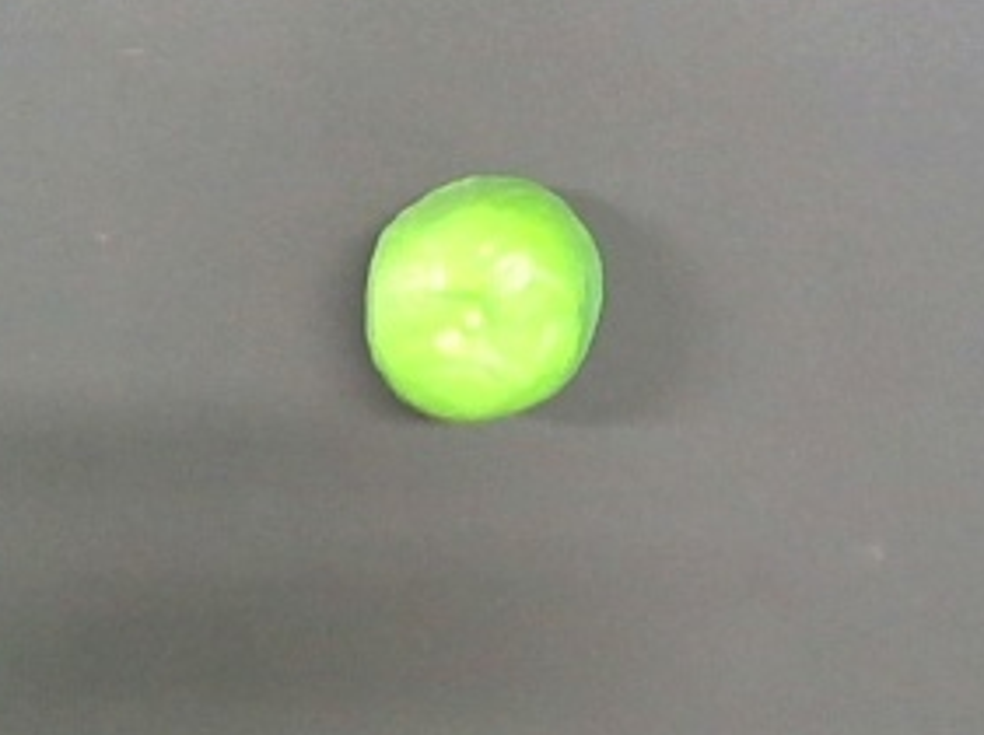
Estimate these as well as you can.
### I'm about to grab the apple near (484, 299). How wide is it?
7.2 cm.

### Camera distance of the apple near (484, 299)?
39.0 cm.

